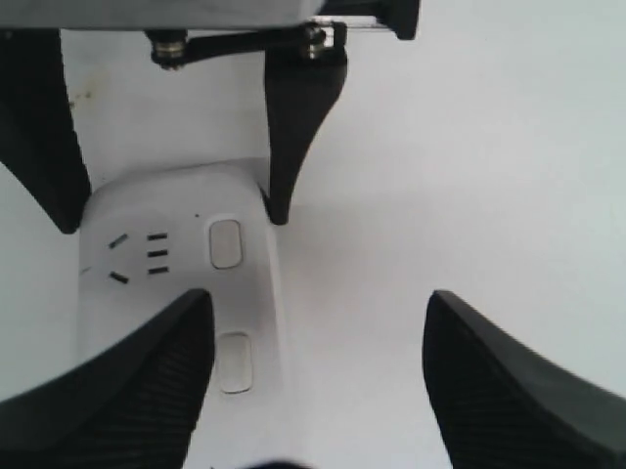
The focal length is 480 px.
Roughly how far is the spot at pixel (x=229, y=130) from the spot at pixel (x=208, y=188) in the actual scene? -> approx 5.1cm
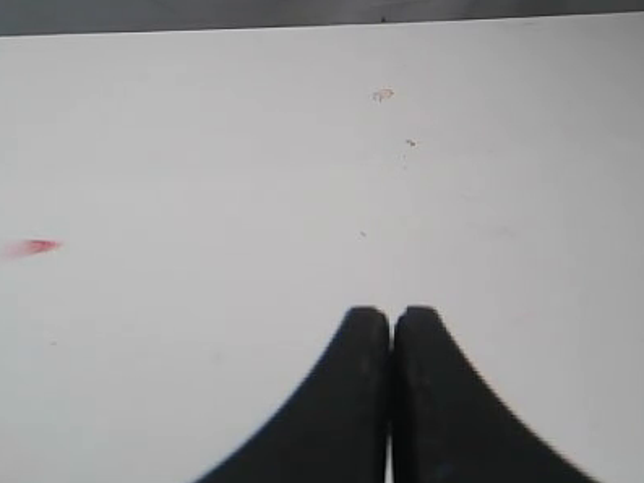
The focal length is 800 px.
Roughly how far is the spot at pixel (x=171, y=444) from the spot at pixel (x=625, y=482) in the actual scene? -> approx 17.8cm
